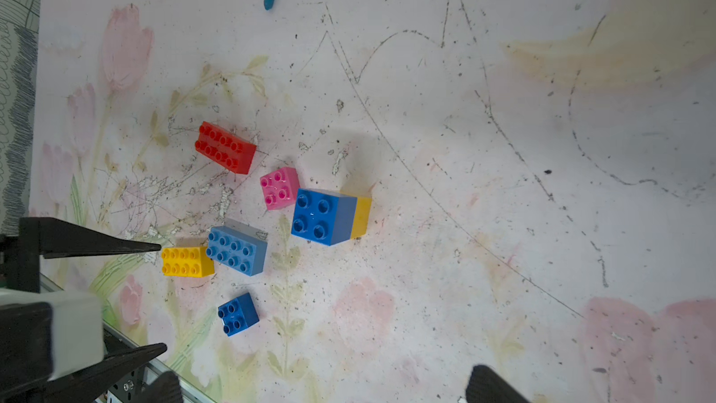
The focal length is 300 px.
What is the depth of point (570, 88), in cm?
20.2
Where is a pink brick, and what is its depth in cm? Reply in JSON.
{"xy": [278, 183], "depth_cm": 28.4}
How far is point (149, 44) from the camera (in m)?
0.386
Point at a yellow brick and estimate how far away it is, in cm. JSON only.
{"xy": [365, 202], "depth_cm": 25.1}
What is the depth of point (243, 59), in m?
0.321
